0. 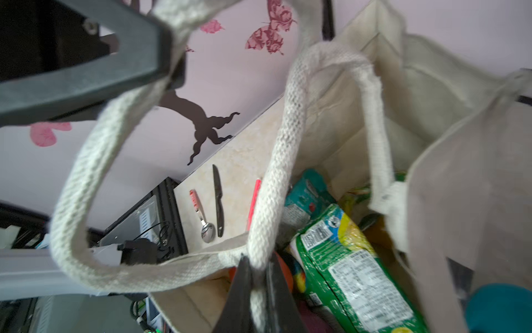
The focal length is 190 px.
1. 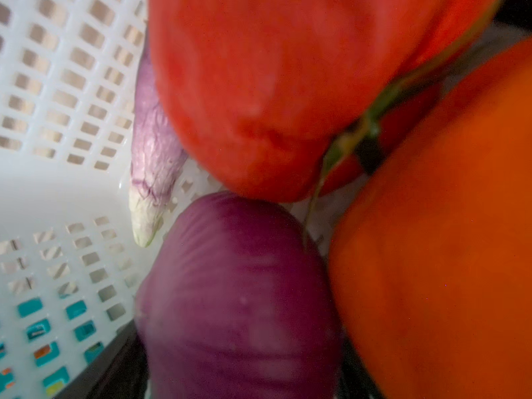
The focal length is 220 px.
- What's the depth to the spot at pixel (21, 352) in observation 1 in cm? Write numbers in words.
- eight centimetres
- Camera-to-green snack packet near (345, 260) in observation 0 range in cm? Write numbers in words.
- twenty centimetres
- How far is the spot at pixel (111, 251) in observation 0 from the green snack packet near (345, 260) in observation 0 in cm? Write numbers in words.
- thirty-seven centimetres
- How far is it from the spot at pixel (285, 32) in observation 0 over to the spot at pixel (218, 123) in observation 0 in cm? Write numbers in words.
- thirty-four centimetres
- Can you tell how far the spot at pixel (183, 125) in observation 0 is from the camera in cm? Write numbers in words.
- fifty-nine centimetres
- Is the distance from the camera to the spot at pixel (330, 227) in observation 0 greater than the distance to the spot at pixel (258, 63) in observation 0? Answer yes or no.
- no
